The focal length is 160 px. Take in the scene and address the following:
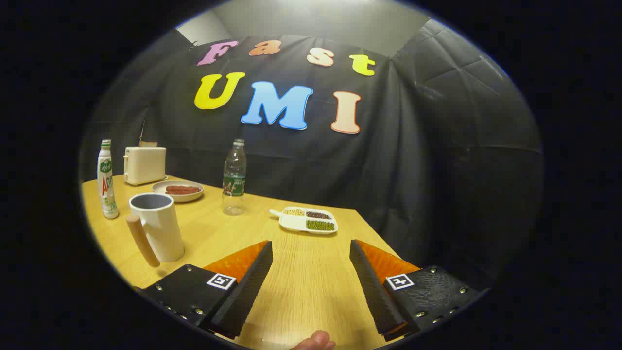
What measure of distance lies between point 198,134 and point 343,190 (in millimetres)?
868

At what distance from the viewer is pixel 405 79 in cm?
68.2

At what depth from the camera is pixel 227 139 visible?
2.278ft

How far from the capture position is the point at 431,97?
0.617m

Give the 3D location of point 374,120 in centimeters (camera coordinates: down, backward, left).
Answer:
(-37.4, -75.8, -31.3)

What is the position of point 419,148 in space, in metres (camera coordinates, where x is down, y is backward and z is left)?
(-0.187, -0.673, -0.523)

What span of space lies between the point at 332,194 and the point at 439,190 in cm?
56.1

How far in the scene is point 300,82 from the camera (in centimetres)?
69.2

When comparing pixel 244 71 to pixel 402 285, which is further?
pixel 244 71

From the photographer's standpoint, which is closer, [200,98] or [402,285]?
[402,285]

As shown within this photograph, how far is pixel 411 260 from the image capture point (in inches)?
24.20

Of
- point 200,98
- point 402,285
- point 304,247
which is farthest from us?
point 200,98

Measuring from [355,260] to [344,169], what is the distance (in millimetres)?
681

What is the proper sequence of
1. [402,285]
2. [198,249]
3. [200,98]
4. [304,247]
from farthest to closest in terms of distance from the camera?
[200,98]
[304,247]
[198,249]
[402,285]

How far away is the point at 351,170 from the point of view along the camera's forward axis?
79.2cm

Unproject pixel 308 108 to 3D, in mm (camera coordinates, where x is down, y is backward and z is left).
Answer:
(-421, -723, 37)

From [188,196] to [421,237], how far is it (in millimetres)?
985

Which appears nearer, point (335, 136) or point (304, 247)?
point (304, 247)

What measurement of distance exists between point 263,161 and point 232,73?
26.51 inches

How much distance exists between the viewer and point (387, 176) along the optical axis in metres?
0.756

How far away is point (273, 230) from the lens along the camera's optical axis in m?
0.371

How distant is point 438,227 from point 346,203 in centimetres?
51.4

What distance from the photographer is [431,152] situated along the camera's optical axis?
0.650 m
